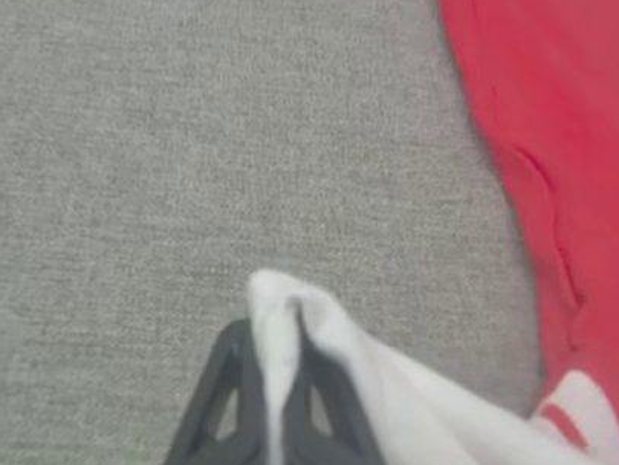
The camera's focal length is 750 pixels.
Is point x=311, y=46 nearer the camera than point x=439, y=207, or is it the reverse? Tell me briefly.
Point x=439, y=207 is nearer the lens.
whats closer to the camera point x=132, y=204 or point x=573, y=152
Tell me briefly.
Point x=132, y=204 is the nearer one.
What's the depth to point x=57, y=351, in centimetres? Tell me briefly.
13 centimetres from the camera.
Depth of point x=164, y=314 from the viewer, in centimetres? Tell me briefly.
It's roughly 14 centimetres from the lens.
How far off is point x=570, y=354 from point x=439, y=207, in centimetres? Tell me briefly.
About 5 centimetres apart.
